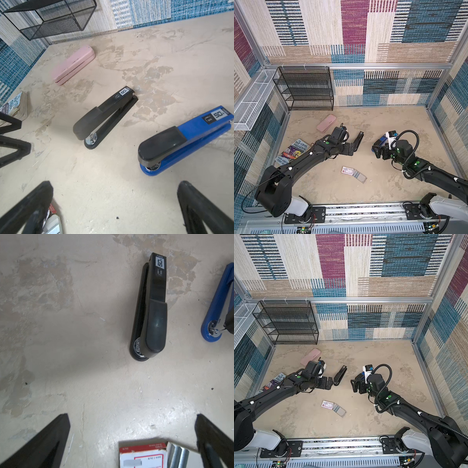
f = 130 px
sideways alignment to the staples located at (179, 457) = 76 millimeters right
jaw alignment to the black stapler located at (152, 310) = 28 millimeters right, 53 millimeters up
gripper approach offset of the staples located at (179, 457) = 46 millimeters
